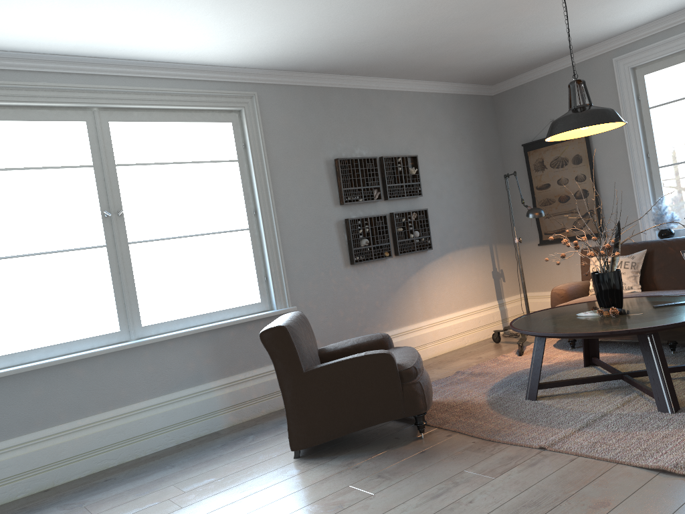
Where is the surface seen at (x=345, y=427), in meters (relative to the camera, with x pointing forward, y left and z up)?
(3.43, -0.02, -1.01)

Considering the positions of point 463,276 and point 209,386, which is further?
point 463,276

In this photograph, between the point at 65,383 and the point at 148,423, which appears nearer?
the point at 65,383

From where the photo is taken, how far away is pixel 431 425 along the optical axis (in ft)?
12.0

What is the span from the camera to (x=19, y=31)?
350cm

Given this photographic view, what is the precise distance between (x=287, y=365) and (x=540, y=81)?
451 centimetres

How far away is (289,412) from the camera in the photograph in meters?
3.45

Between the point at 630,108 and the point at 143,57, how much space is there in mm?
4365

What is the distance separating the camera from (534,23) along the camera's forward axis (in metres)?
4.84

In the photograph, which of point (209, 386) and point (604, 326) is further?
point (209, 386)

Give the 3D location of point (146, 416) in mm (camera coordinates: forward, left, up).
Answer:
(4084, 1347, -1125)

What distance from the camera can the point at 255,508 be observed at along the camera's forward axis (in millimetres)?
2863

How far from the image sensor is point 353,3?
385 cm

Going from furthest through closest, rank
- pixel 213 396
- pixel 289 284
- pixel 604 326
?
pixel 289 284 → pixel 213 396 → pixel 604 326

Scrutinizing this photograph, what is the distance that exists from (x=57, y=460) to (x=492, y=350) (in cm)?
377

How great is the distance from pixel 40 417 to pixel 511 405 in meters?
2.98

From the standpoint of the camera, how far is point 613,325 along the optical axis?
134 inches

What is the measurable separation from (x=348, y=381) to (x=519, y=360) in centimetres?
211

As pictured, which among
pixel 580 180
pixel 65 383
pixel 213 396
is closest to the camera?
pixel 65 383

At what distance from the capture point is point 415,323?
574 cm

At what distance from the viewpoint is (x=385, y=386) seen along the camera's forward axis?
3.41 meters

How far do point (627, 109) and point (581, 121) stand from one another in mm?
2437

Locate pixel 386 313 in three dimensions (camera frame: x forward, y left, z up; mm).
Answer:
(5526, -408, -562)
